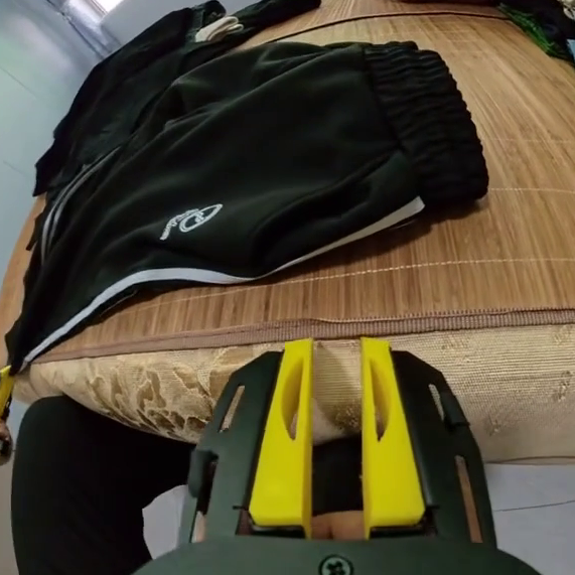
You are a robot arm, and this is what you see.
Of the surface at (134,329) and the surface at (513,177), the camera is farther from the surface at (134,329).
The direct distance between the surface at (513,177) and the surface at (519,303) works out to 102 millimeters.
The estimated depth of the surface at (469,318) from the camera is 127 millimeters.
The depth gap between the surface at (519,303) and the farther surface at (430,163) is 27 millimeters.
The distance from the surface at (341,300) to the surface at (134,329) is 200 millimeters.
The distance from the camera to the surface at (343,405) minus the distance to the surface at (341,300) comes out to -27 millimeters.
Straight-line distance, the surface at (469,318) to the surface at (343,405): 84 millimeters.
